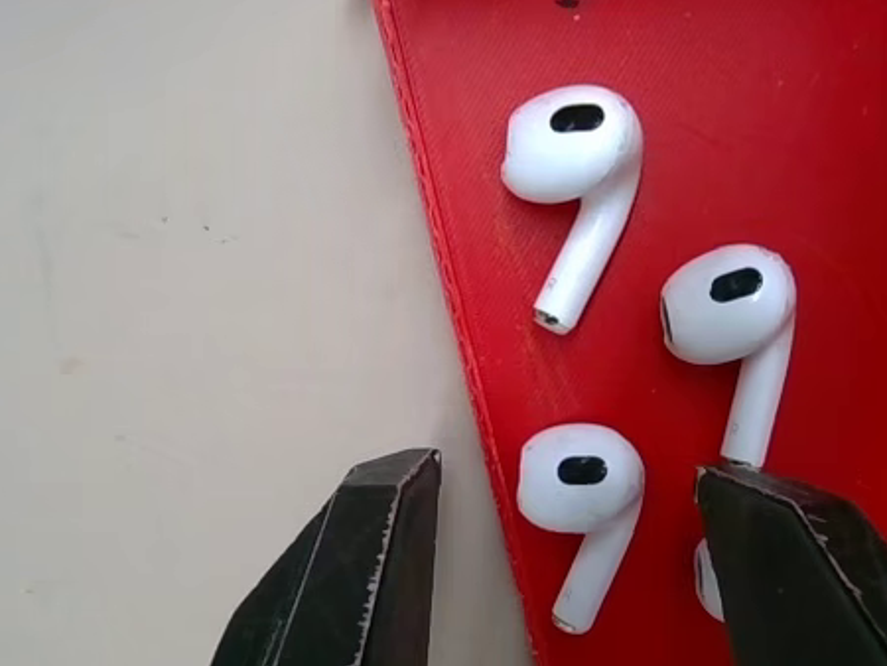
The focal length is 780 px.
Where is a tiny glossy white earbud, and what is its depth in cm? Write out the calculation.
Position in the image: (728, 308)
Endpoints: (672, 350), (790, 358)
Size in pixels = √((790 − 672)² + (358 − 350)²) = 118 px
Actual size ≈ 1.6 cm
Distance from the camera = focal length × actual size ÷ size in pixels = 780 × 1.6 ÷ 118 = 10.6 cm
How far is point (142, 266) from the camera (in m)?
0.113
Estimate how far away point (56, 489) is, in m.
0.118
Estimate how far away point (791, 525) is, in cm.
7.8
